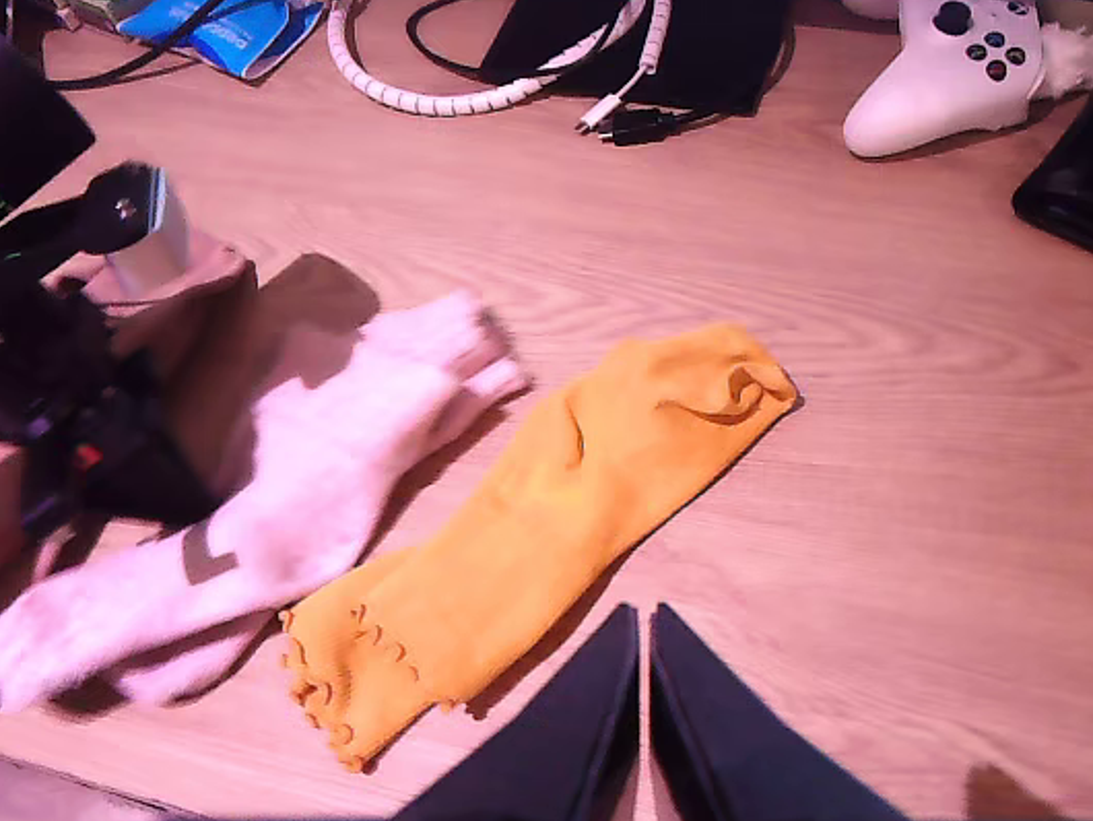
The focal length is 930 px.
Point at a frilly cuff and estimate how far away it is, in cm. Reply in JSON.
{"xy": [378, 687], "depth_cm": 39.0}
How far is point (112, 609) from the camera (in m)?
0.398
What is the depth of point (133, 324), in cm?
43.1
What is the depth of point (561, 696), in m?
0.101
